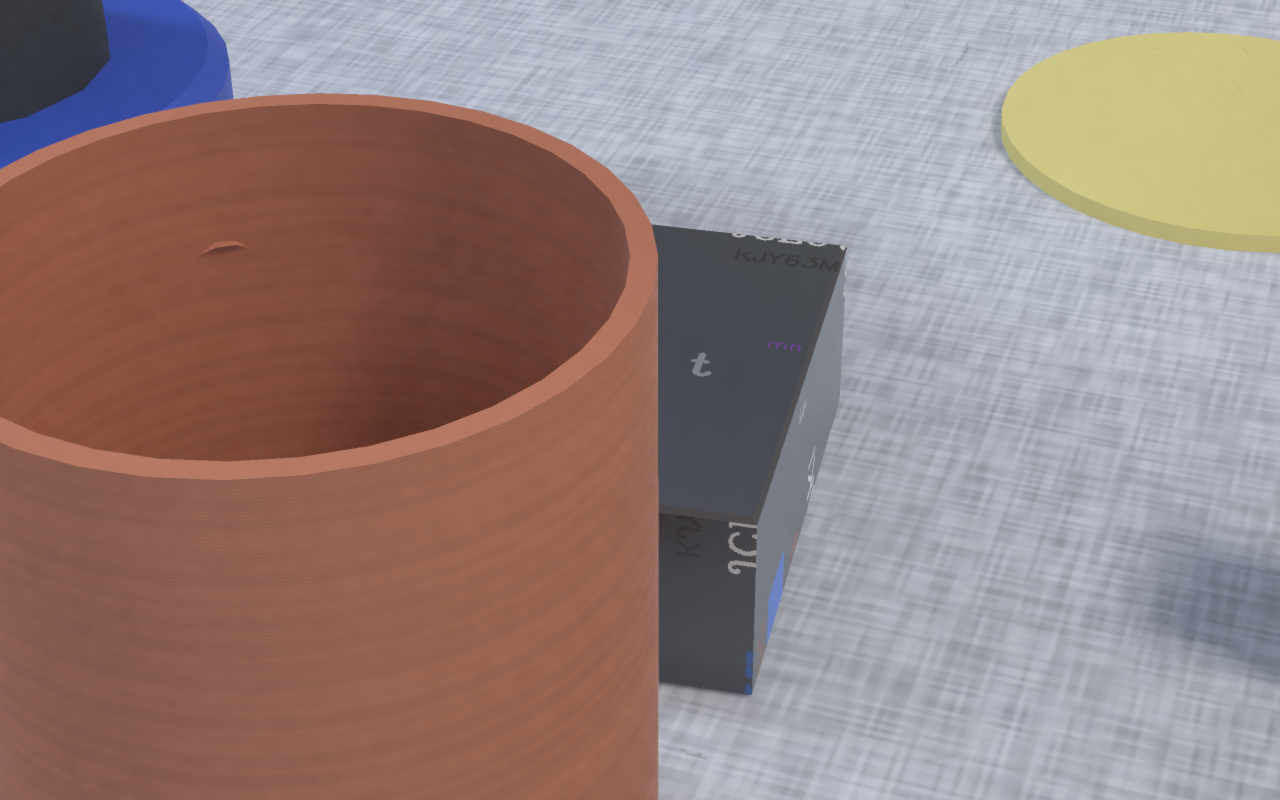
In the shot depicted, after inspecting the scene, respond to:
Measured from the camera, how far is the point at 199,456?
0.296 m

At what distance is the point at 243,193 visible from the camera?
0.279 metres

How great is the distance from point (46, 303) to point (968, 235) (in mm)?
251

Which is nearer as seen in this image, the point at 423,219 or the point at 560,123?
the point at 423,219

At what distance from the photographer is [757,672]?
35.5 centimetres

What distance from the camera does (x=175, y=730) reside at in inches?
8.91

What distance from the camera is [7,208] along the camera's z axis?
0.848 ft

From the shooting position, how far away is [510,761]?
0.239m

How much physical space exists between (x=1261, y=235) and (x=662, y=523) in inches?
7.37

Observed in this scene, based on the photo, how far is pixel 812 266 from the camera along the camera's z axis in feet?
1.300

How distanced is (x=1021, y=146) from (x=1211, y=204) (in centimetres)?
4.5

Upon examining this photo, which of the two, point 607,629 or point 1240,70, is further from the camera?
point 1240,70

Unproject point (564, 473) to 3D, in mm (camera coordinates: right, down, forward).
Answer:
(-8, 7, 226)

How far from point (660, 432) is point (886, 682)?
2.10 inches

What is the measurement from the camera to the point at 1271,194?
48.2cm

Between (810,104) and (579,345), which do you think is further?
(810,104)

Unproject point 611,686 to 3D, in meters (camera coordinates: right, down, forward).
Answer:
(-0.003, 0.032, 0.249)

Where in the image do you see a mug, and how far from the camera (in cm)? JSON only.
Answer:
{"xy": [344, 565], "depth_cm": 21.6}
